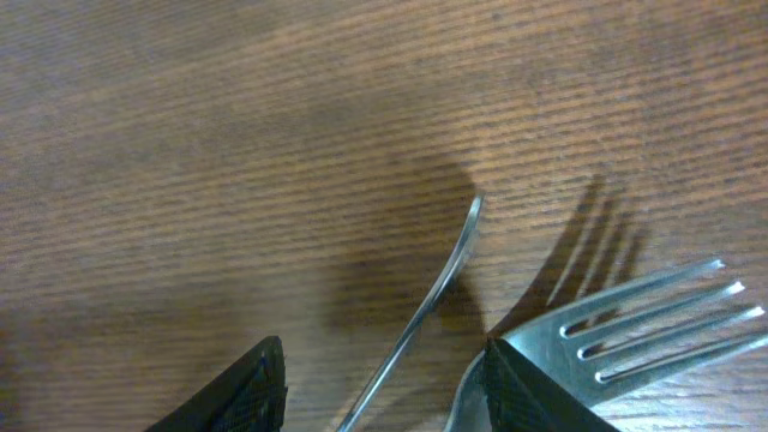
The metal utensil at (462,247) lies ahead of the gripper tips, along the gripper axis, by 1.7 centimeters.
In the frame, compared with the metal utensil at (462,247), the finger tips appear lower.
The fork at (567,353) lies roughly 4.7 centimeters from the fingertips.
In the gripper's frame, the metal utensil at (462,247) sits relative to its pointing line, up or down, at 2.1 centimeters up.
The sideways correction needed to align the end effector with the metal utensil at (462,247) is 2.1 centimeters to the right.
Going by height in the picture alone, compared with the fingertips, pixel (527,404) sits lower.
